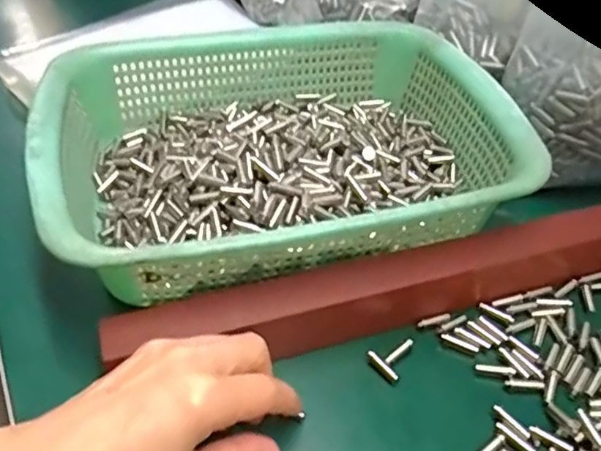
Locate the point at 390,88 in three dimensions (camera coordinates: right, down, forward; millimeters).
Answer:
(74, -113, 482)

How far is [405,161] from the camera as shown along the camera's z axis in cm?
41.2

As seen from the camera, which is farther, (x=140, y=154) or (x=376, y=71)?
(x=376, y=71)

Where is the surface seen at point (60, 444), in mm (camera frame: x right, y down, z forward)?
(-89, 82, 216)

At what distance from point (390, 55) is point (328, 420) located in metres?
0.297

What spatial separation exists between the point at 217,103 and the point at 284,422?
26.7cm

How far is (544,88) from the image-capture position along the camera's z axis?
1.260ft

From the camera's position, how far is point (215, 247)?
0.927ft

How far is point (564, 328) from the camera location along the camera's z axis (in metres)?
0.338

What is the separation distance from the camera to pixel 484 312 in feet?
1.132

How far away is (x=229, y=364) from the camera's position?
0.255m

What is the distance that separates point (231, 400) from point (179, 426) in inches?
0.88

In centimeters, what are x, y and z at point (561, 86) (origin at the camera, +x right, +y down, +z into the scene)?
(16.9, -9.0, 37.7)

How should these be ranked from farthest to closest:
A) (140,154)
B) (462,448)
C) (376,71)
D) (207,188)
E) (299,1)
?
1. (299,1)
2. (376,71)
3. (140,154)
4. (207,188)
5. (462,448)

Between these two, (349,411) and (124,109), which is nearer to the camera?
(349,411)

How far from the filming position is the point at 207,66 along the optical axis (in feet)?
1.457

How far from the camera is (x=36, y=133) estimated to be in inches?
13.15

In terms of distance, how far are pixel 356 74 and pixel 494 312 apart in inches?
9.16

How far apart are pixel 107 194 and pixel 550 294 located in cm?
29.2

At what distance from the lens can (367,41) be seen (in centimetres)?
46.4

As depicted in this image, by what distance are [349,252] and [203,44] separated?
0.210 metres

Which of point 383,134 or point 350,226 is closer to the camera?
point 350,226

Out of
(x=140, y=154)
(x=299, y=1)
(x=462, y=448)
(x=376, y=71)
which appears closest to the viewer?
(x=462, y=448)
